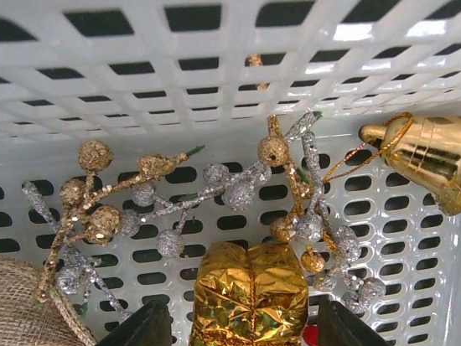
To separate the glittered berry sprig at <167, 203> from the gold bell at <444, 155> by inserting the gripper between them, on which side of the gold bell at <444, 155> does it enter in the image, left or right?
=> left
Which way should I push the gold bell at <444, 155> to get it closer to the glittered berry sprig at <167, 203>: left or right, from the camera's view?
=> left
